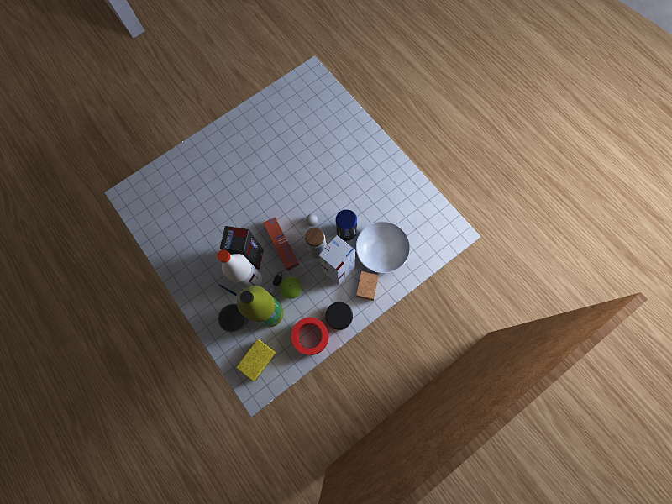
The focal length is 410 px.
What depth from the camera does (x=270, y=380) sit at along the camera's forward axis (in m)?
1.250

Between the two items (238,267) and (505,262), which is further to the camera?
(505,262)

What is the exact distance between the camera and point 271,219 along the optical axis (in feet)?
4.446

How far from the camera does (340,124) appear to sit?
1486mm

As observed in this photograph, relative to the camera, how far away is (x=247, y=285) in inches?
48.88

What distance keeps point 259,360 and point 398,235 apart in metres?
0.587

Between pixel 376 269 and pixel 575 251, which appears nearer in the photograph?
pixel 376 269

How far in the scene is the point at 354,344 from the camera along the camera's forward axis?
1909mm

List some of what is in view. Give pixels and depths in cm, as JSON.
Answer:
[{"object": "cup", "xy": [232, 318], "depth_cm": 130.2}, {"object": "can", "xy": [346, 224], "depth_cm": 125.1}, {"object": "bowl", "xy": [383, 247], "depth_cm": 135.1}, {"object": "jar", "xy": [315, 242], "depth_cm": 121.5}]

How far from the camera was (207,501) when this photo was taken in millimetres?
1750

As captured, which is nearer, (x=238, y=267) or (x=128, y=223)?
(x=238, y=267)

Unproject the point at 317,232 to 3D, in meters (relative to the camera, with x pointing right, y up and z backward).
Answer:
(-0.054, 0.059, -1.223)

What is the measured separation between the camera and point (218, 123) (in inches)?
59.21

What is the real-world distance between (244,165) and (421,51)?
57.71 inches

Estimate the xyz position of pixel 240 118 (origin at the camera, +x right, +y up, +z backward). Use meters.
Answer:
(-0.349, 0.491, -1.507)

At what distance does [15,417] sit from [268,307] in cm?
162.0

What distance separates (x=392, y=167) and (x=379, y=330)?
82.3cm

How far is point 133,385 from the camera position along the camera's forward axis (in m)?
1.889
